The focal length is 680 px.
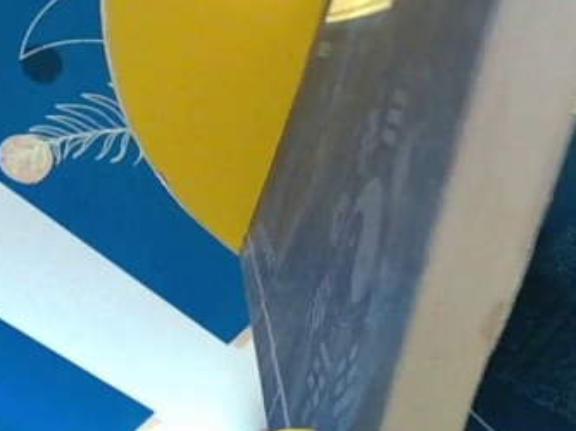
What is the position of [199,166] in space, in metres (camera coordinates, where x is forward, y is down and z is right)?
(0.237, -0.017, -0.030)

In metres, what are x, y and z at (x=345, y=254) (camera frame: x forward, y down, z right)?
(0.100, 0.006, 0.009)

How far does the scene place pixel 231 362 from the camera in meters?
0.827

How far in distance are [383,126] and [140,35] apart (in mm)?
147

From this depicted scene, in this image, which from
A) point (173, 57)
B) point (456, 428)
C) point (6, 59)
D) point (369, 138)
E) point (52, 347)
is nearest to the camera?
point (456, 428)

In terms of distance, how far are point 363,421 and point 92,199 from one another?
670mm

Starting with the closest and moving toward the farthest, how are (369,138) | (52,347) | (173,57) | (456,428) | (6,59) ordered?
1. (456,428)
2. (369,138)
3. (173,57)
4. (6,59)
5. (52,347)

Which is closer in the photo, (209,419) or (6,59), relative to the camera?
(6,59)

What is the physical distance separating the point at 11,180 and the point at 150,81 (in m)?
0.512

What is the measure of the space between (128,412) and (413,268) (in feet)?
2.700

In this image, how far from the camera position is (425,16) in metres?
0.083

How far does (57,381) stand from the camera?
79.1cm

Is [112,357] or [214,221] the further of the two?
[112,357]

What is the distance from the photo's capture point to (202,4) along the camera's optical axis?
22.1 centimetres

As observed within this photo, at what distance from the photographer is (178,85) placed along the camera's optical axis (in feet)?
0.746

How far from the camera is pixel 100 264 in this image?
2.427ft

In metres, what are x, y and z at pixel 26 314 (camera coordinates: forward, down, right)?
(0.750, 0.106, -0.276)

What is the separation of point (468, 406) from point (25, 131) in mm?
668

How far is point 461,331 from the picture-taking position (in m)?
0.062

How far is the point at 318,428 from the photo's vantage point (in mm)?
95

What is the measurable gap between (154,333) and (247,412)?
0.172 meters

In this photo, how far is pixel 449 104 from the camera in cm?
6.4
